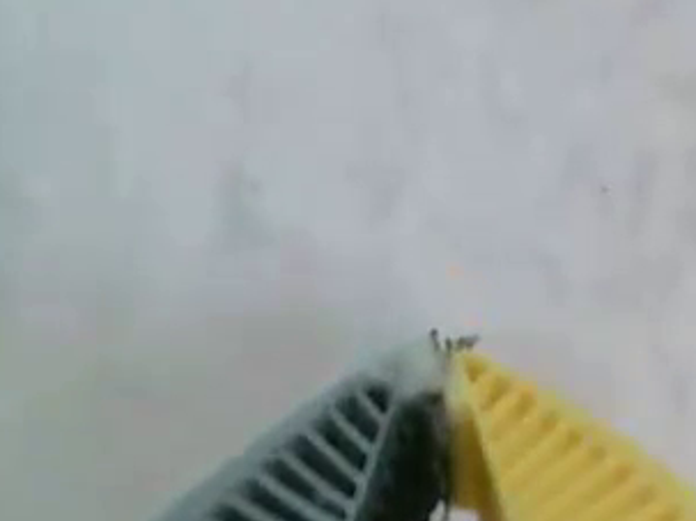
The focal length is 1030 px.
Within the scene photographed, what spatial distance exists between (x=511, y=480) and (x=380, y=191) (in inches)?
3.34

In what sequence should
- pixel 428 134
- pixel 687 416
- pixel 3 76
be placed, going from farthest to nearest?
pixel 3 76, pixel 428 134, pixel 687 416

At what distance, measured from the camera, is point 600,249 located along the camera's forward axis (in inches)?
6.79

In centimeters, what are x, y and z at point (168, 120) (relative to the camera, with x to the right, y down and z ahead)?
(-3.3, -2.6, 19.7)

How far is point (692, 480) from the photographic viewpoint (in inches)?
6.26

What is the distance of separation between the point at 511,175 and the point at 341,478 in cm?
8.4

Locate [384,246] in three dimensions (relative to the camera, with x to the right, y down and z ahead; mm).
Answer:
(6, -2, 181)

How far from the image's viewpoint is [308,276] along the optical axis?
18.2 cm

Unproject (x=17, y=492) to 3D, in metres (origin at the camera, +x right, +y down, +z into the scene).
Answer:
(-0.053, 0.037, 0.183)

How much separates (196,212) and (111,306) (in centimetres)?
2.1

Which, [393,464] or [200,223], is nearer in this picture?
[393,464]

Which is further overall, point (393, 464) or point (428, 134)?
point (428, 134)

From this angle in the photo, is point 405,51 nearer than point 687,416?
No

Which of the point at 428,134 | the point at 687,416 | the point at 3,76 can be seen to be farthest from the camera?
the point at 3,76

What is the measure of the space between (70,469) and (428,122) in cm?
8.3

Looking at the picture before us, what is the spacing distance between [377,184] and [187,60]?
1.81 inches

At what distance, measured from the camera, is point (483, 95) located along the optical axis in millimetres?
185

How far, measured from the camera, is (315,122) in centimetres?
19.1

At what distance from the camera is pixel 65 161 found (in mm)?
199

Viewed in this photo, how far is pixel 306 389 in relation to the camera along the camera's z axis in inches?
6.96

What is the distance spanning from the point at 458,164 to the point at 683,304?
0.046 m

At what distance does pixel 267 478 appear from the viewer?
10.7 cm

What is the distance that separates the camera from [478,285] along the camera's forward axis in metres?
0.175
